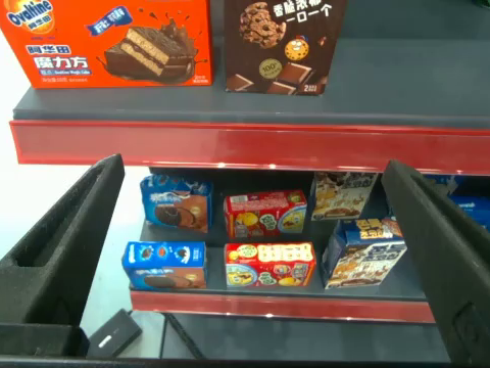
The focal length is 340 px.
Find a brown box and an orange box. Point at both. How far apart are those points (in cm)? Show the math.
Brown box: pixel (283, 46), depth ≈ 18.0 cm
Orange box: pixel (104, 41), depth ≈ 18.8 cm
Gap in the image plane ≈ 9.9 cm
Depth gap = 18.8 − 18.0 = 0.8 cm
Straight-line distance = √(gap in the image plane² + depth gap²) = √(9.9² + 0.8²) = 9.9 cm
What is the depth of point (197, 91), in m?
0.207
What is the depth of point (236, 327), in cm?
66.5
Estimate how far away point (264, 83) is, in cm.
19.9
